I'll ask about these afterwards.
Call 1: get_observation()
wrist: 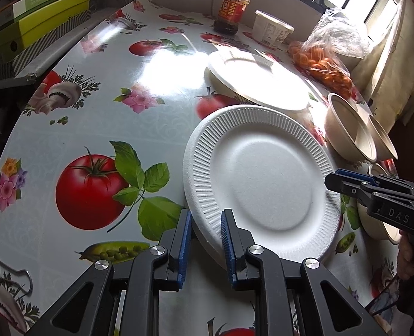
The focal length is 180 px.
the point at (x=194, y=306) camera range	11 centimeters
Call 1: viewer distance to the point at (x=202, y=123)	16 centimeters
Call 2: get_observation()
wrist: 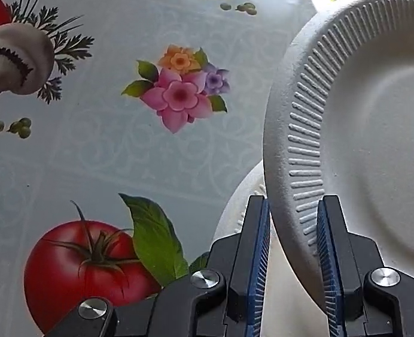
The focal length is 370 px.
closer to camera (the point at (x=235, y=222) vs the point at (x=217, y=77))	The point at (x=235, y=222)
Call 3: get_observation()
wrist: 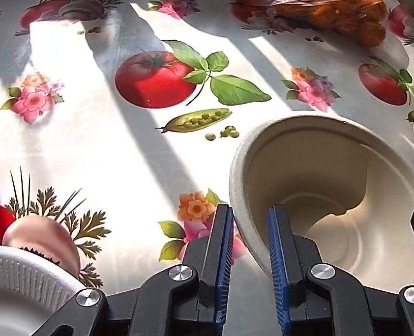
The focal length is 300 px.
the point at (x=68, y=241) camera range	17 centimeters
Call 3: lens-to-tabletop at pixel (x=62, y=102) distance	22 centimeters
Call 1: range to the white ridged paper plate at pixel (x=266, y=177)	17 centimeters
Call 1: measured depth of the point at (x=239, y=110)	18 centimeters
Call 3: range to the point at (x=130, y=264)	17 centimeters
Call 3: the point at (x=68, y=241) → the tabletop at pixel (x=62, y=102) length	11 centimeters
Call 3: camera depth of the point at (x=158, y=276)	8 centimeters
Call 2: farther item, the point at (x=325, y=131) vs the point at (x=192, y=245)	The point at (x=192, y=245)
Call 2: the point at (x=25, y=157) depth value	18 centimeters
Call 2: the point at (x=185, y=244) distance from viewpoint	18 centimeters
